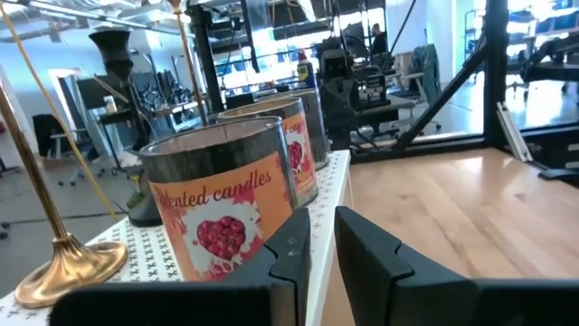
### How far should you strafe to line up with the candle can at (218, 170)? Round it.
Should be 4cm to the left.

